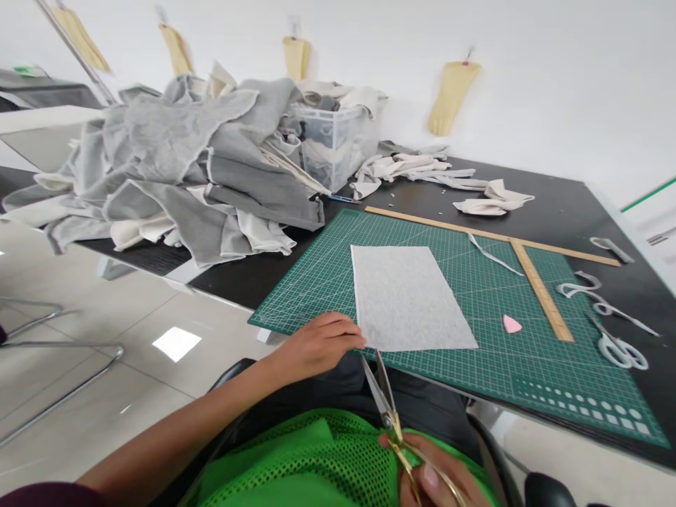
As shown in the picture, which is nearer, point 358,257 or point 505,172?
point 358,257

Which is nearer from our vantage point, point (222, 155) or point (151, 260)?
point (222, 155)

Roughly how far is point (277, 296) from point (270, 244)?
0.150 metres

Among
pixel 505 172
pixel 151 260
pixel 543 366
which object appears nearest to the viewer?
pixel 543 366

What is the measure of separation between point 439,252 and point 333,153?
44.5 centimetres

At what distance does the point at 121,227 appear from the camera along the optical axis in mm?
479

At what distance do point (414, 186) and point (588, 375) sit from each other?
75.7 cm

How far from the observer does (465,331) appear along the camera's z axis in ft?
1.173

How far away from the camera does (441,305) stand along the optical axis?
0.395 metres

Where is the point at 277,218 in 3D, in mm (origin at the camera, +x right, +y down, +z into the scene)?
(-129, -99, 479)

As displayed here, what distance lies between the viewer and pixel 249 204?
44.6cm

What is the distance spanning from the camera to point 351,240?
52.4cm

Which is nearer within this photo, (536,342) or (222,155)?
(536,342)

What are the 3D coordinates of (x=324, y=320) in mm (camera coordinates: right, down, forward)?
(-18, 129, 320)

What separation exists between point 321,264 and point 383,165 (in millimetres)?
564

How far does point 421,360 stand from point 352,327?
13.0 cm

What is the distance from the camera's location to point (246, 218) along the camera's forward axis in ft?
1.526

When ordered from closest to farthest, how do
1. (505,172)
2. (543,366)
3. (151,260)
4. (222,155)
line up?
(543,366) < (222,155) < (151,260) < (505,172)

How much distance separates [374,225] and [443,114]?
85.2 centimetres

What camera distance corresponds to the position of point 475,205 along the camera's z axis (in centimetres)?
64.2

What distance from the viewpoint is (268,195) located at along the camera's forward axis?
1.593 ft

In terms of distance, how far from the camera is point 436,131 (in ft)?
3.156

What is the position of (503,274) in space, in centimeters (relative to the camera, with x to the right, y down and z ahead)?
(37.7, 6.2, 46.3)
